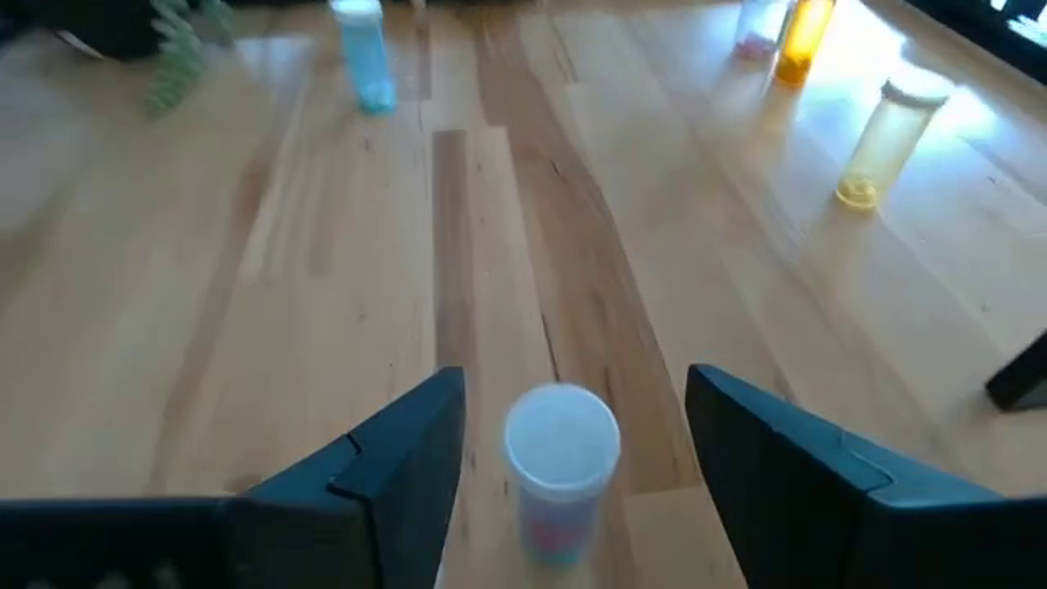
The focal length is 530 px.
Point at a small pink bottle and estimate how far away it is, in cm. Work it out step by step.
Location: (561, 467)
Edges: (511, 477), (612, 477)
Span in pixels = 612 − 511 = 101 px
Physical span ≈ 2.2 cm
Distance from the camera = focal length × physical span / span in pixels = 530 × 2.2 / 101 = 11.5 cm
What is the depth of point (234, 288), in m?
0.231
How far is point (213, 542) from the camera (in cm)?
3.5
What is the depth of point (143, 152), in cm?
30.1
